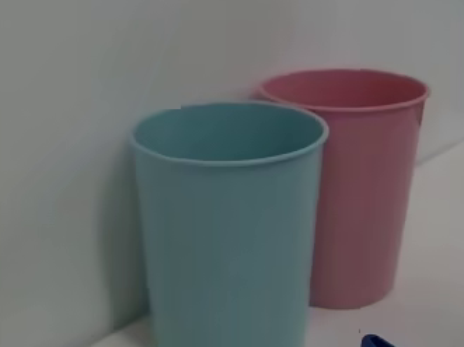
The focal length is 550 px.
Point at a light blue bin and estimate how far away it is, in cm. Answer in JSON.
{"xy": [229, 216], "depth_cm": 41.4}
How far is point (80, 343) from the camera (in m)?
0.562
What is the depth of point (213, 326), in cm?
46.4
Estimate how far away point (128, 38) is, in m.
0.488
